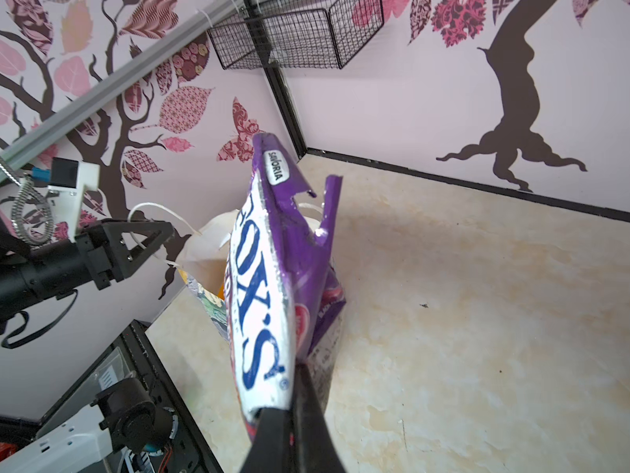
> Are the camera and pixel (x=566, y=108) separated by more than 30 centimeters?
Yes.
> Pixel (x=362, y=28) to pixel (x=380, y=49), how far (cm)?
5.6 centimeters.
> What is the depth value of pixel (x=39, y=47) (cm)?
40.9 centimeters.
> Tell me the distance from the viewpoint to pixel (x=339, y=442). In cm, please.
42.6 centimeters.
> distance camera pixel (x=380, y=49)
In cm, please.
57.6 centimeters.
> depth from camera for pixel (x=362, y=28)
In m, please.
0.558 meters.
